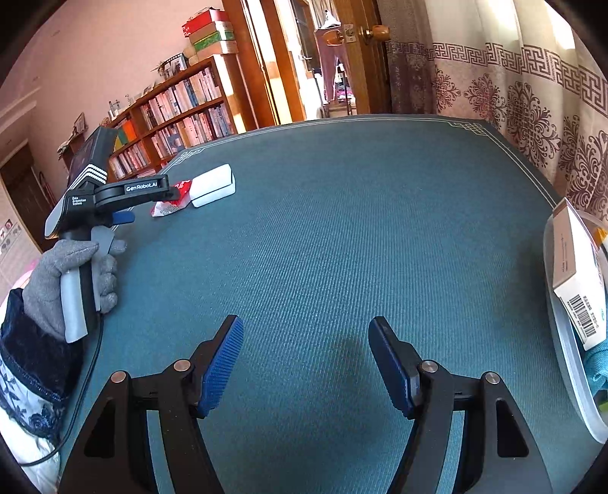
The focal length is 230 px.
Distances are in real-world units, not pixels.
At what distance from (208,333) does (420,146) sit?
35.4 cm

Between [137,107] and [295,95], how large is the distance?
5.148ft

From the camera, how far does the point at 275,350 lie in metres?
0.142

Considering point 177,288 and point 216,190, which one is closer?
point 177,288

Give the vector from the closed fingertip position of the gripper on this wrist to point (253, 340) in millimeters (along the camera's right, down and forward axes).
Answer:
(-35, 20, 21)

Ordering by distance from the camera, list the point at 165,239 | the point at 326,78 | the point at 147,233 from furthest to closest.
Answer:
1. the point at 326,78
2. the point at 147,233
3. the point at 165,239

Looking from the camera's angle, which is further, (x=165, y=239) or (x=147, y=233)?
(x=147, y=233)

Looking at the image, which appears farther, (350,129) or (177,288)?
(350,129)

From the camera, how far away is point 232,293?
18.1 centimetres

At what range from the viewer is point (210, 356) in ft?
0.267

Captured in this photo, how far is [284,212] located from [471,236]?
0.183 m

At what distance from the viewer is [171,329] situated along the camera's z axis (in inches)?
6.59

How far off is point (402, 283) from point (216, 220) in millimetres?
211

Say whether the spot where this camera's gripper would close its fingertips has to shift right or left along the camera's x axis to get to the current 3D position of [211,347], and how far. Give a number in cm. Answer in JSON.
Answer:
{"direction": "left", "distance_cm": 4.0}

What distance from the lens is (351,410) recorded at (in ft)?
0.353

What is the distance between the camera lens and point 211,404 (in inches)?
2.62

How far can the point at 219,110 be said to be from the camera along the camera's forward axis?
111.4 centimetres

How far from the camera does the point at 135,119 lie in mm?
1148

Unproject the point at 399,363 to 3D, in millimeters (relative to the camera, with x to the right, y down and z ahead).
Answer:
(36, 40, 77)

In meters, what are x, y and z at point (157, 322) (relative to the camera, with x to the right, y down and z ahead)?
(-0.131, 0.058, 0.175)

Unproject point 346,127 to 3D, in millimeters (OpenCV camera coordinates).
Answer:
(78, -241, 381)

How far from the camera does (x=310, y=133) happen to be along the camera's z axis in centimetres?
39.0

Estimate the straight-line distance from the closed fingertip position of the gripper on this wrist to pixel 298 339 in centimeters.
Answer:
2.3

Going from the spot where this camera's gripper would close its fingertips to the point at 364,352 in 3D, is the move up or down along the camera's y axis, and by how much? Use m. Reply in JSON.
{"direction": "down", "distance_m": 0.020}

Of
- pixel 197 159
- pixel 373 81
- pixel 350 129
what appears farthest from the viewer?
pixel 373 81

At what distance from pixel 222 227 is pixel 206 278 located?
0.071 metres

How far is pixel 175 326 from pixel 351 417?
0.150m
